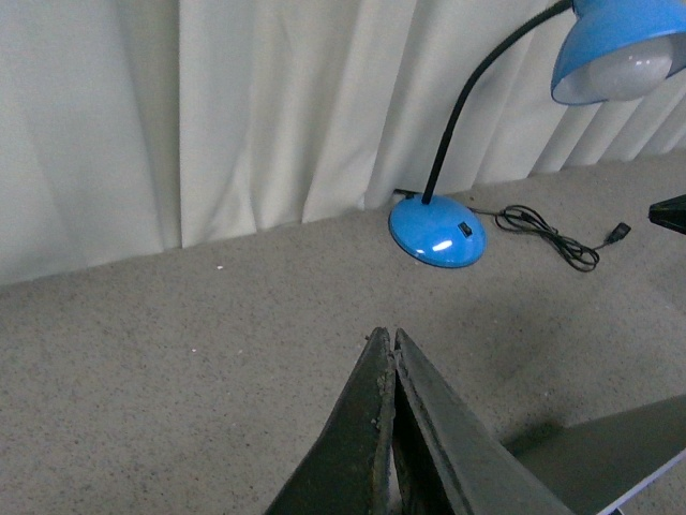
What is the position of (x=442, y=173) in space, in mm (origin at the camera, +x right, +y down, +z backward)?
(151, -137, -650)

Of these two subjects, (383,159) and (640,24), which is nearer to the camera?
(640,24)

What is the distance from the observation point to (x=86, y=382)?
0.392 metres

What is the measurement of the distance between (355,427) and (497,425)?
416mm

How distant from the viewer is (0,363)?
392 millimetres

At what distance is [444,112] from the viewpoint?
56.1 centimetres

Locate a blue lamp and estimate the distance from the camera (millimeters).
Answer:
(438, 230), 581 millimeters

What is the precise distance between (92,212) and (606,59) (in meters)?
0.498

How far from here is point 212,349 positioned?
43.7cm

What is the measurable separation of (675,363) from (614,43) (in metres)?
0.401

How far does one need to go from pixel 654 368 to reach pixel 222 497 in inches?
19.93

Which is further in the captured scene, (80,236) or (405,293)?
(405,293)

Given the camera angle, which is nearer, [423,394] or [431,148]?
[423,394]

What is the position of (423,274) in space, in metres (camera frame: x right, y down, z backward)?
(0.106, 0.014, -0.561)

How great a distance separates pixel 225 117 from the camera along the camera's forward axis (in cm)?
43.2

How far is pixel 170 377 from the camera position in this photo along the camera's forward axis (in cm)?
40.9

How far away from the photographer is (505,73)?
1.838 feet

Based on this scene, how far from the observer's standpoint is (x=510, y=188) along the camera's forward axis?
2.429ft

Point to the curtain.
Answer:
[215,119]
